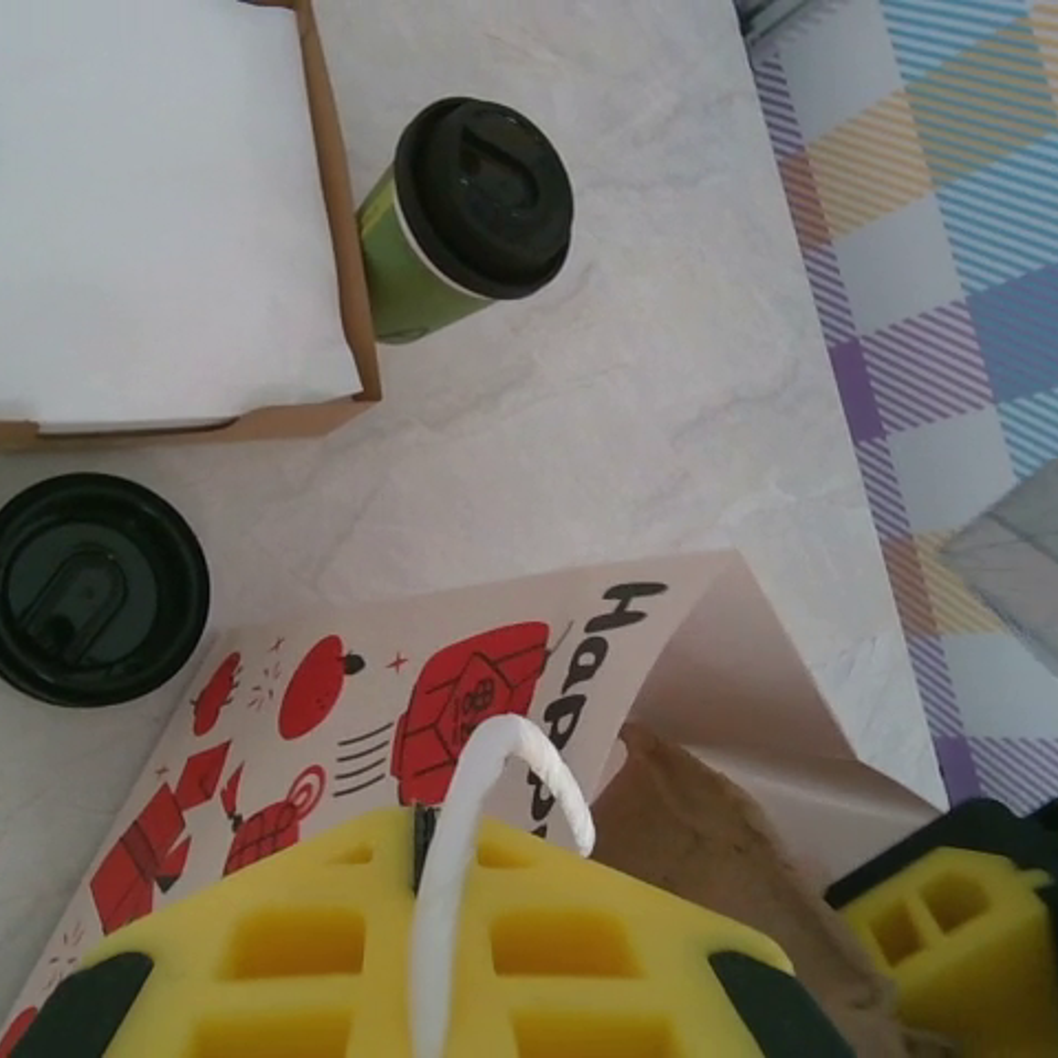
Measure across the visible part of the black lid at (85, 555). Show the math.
Actual size: about 8.9 cm
Endpoints: (85, 474), (85, 706)
Size in pixels = 706 - 474 = 232 px
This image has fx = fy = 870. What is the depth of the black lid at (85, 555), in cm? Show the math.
Depth = focal length * actual size / size in pixels = 870 * 8.9 / 232 = 33.4 cm
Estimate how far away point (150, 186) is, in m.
0.361
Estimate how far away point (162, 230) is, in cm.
36.1
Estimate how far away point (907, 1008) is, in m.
0.142
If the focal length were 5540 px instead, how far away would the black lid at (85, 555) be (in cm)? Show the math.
Depth = focal length * actual size / size in pixels = 5540 * 8.9 / 232 = 212.5 cm
